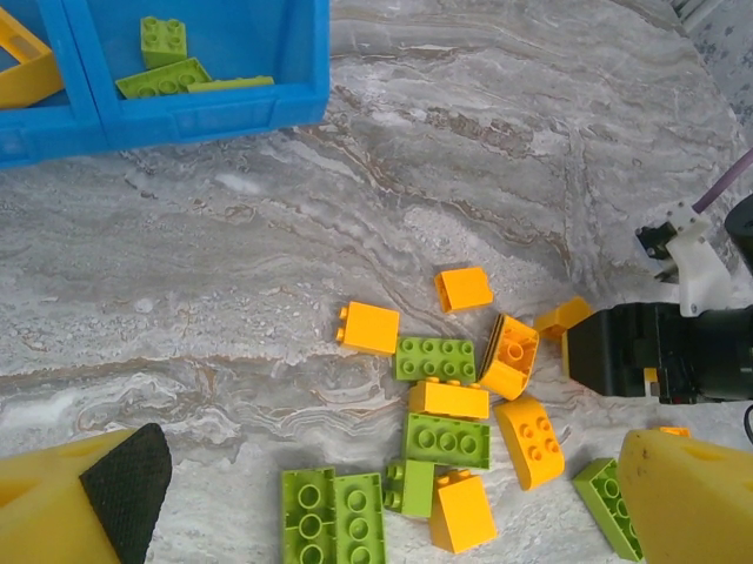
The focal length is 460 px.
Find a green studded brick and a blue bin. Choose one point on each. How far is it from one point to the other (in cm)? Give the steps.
Green studded brick: at (448, 441), depth ~ 32.5 cm
Blue bin: at (239, 38), depth ~ 39.6 cm
Offset across the image ~ 36.6 cm
Depth offset = 39.6 - 32.5 = 7.1 cm
Straight-line distance = sqrt(offset across the image**2 + depth offset**2) = sqrt(36.6**2 + 7.1**2) = 37.3 cm
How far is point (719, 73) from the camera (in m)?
0.696
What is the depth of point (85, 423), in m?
0.268
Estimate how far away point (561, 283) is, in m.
0.421
